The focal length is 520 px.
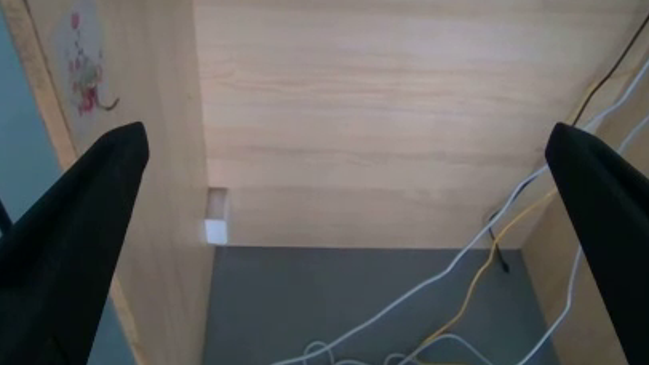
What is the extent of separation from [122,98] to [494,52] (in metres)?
0.63

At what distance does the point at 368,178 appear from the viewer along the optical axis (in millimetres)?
1067

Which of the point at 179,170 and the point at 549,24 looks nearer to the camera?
the point at 179,170

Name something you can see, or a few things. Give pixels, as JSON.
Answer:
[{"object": "loose wires", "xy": [410, 359]}]

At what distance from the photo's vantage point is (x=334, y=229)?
1.18m

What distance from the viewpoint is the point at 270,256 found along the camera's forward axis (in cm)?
118.4

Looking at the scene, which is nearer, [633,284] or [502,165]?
[633,284]

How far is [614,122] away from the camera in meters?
0.95

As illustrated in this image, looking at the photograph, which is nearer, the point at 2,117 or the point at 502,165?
the point at 502,165

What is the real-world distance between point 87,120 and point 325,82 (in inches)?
22.01

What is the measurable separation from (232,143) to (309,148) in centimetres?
14.3

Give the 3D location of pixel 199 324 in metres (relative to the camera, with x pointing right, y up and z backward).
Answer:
(-0.228, -0.258, -0.955)

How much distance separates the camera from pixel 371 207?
1135 millimetres

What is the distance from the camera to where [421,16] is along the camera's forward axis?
31.41 inches

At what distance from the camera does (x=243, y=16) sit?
0.77 m

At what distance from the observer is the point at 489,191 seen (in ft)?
3.68

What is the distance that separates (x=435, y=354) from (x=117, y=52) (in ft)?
3.02

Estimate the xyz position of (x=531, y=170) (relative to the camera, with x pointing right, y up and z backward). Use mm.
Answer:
(421, 22, -1081)
